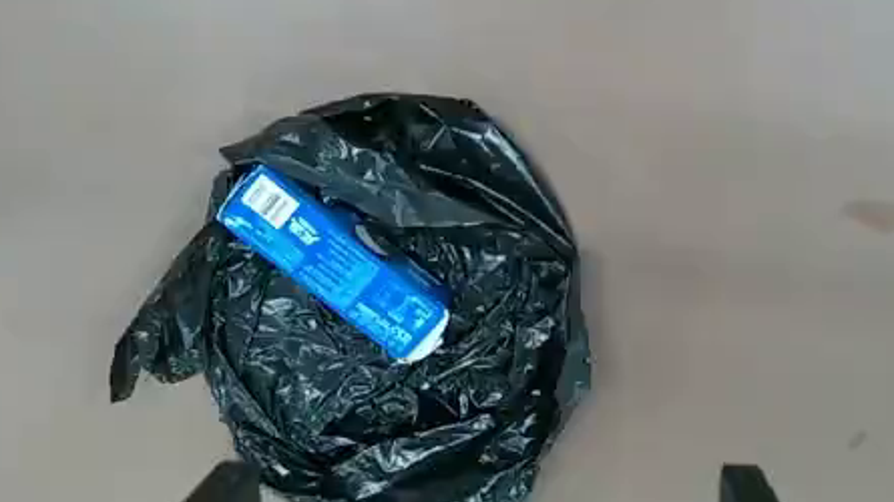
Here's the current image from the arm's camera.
the blue packet depth along approach from the gripper tips ... 16.3 in.
the blue packet side relative to gripper (left/right) ... Left.
